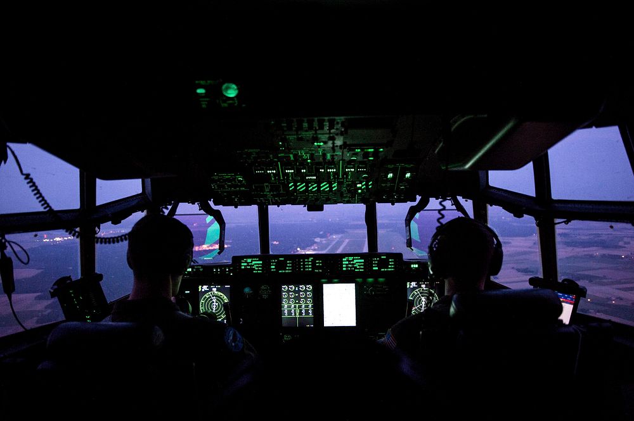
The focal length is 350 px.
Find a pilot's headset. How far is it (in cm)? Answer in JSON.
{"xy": [462, 247], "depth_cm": 99.3}
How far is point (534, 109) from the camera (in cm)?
82.2
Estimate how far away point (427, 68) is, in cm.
84.8
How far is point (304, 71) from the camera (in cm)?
85.1
